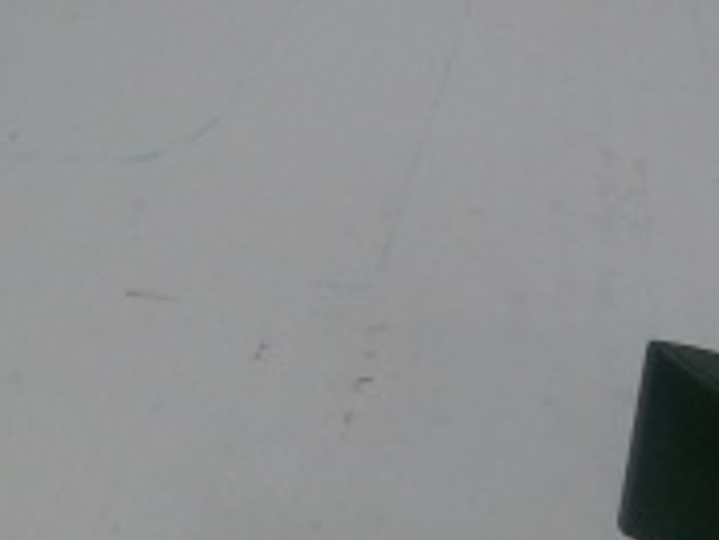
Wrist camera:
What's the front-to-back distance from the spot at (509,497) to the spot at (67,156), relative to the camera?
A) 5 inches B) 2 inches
A)
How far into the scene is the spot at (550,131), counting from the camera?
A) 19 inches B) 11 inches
B)
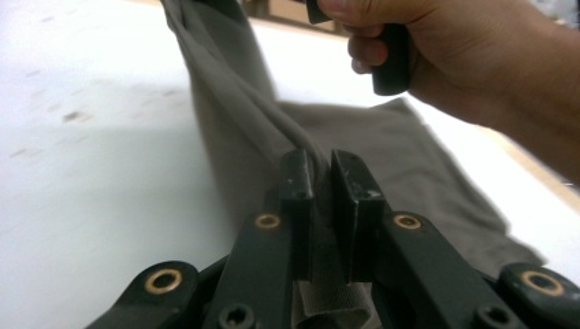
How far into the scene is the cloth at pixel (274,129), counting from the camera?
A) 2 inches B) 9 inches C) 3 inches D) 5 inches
D)
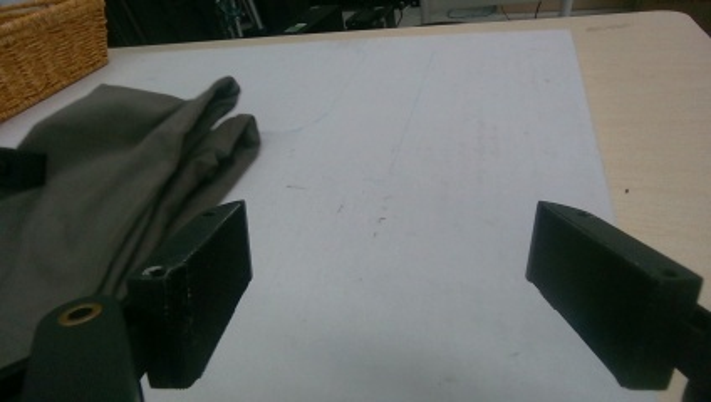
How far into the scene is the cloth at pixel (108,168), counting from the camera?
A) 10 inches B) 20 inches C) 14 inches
A)
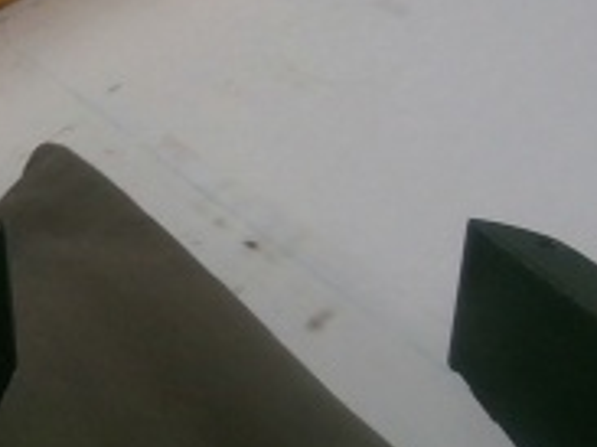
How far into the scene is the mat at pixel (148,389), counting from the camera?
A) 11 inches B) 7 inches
B)
